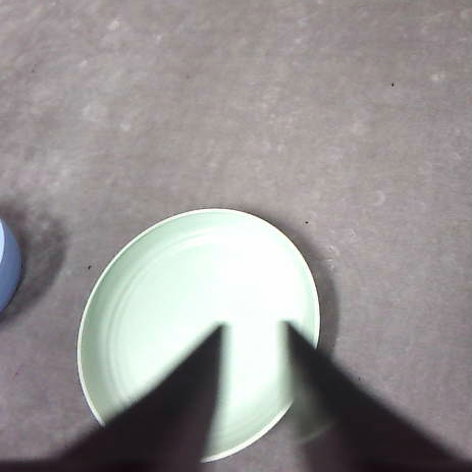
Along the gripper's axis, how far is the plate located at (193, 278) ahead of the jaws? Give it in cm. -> The plate located at (193, 278) is 25.8 centimeters ahead.
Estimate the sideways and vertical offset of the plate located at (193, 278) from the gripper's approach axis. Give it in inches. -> It's 2.1 inches to the left and 4.7 inches down in the gripper's frame.
